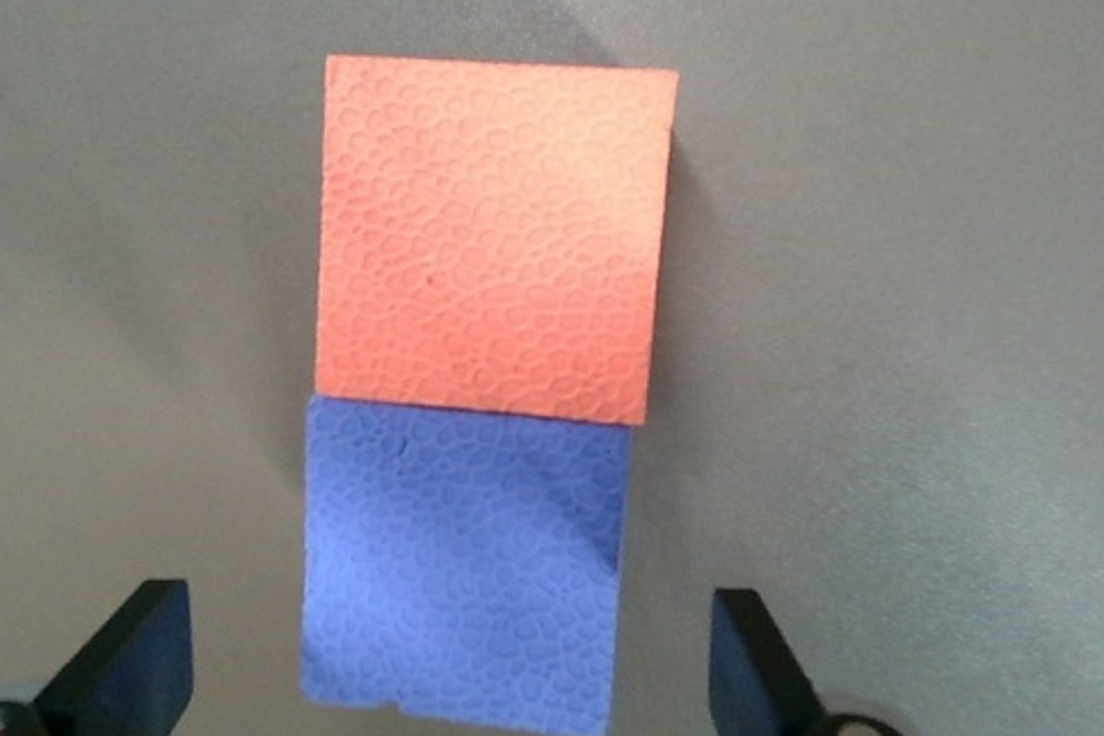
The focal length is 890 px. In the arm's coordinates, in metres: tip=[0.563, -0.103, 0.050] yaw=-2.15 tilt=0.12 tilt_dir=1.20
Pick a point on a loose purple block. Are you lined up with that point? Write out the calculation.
Loose purple block: pixel (465, 568)
Where the gripper would land: (452, 632)
Gap right in the picture ≈ 0.003 m
Gap up in the picture ≈ 0.014 m
Picture right, in the arm's axes = (cos(yaw), sin(yaw)) = (cos(-2.15), sin(-2.15)) = (-0.547, -0.837)
Picture up, in the arm's axes = (-sin(yaw), cos(yaw)) = (0.837, -0.547)
Move = gap right × picture right + gap up × picture up = 0.003 × (-0.547, -0.837) + 0.014 × (0.837, -0.547) = (0.010, -0.010) m
Goal = tip + move = (0.563, -0.103) + (0.010, -0.010) = (0.573, -0.113) m
Length of the move = √(0.010² + (-0.010)²) = 0.014 m
Lined up (within 0.02 m)? 0.014 < 0.02, so yes
